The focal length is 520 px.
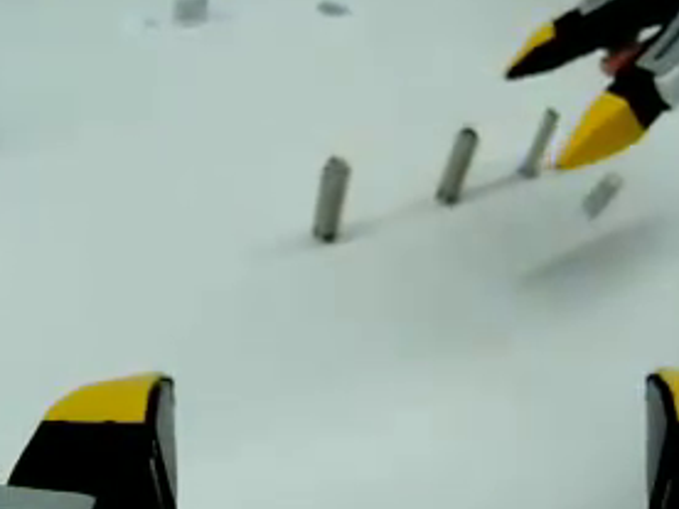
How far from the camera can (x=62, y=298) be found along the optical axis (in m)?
0.257

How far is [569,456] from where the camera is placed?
0.770 ft

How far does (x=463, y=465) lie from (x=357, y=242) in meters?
0.148

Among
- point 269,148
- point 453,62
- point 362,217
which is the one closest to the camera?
point 362,217

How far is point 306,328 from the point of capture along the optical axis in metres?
0.273

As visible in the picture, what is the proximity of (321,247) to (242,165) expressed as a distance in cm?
8.6

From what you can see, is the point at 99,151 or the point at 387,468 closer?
the point at 387,468

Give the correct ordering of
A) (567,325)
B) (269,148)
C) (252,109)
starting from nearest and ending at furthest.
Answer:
(567,325)
(269,148)
(252,109)

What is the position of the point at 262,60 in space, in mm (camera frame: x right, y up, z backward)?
(-74, 174, -449)

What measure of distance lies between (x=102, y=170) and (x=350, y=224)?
17.1 centimetres

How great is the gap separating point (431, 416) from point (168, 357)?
13.0 cm

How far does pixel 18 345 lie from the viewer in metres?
0.233

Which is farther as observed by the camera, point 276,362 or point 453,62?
point 453,62

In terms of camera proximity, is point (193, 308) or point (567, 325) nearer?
point (193, 308)

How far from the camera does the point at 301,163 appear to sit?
1.182ft

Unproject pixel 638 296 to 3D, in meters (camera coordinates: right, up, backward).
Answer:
(0.198, -0.037, -0.312)

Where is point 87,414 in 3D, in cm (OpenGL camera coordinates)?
(-4.8, -3.2, -8.8)

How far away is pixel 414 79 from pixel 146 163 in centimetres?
26.1

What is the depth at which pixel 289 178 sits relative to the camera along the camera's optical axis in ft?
1.142

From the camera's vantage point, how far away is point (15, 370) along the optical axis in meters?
0.224

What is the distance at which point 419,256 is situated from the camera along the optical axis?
0.317m

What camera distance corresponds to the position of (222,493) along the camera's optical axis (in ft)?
0.685

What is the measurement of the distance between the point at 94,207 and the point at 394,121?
0.242 metres
